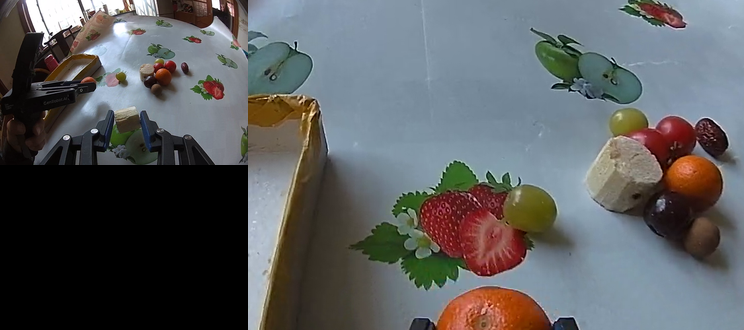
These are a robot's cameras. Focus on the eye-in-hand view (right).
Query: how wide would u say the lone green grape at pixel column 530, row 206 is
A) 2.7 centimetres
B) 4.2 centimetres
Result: A)
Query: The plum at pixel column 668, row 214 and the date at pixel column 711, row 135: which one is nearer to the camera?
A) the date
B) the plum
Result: B)
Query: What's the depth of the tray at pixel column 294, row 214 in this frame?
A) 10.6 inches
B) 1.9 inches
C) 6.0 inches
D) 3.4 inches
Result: C)
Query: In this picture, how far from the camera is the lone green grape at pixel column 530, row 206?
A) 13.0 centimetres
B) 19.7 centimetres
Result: B)
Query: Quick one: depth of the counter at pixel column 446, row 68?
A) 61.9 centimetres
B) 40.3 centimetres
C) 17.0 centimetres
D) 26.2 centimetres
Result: D)
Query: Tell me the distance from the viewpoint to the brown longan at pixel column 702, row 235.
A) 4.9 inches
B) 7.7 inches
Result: B)
